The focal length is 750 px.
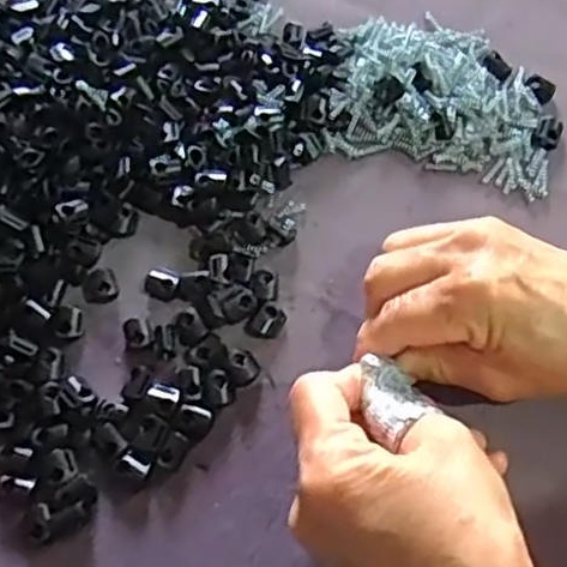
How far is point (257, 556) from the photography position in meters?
0.319

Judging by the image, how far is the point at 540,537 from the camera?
303 millimetres

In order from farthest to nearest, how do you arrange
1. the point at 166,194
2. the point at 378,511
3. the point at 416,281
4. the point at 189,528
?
the point at 166,194
the point at 189,528
the point at 416,281
the point at 378,511

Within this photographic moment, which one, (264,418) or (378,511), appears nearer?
(378,511)

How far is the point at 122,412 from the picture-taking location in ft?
1.101

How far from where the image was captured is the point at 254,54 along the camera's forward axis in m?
0.382

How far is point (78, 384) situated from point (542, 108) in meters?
0.253

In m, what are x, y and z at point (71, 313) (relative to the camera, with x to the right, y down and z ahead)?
(-0.093, 0.011, 0.353)

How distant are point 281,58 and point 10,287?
16.8cm

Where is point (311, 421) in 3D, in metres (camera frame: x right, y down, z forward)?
(0.011, 0.048, 0.276)

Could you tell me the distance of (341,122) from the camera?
366 mm

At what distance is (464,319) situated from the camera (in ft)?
0.886

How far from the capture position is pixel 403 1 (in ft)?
1.285

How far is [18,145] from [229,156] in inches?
3.71

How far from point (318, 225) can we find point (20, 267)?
134 millimetres

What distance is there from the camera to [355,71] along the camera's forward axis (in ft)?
1.205

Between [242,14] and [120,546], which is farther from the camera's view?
[242,14]

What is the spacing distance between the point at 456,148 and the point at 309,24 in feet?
0.355

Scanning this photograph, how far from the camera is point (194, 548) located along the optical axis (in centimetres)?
32.2

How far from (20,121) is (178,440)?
0.531ft

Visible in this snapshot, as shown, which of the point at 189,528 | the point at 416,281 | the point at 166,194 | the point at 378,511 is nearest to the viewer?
the point at 378,511

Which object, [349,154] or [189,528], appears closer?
[189,528]

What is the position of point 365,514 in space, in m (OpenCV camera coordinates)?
(0.028, 0.074, 0.252)
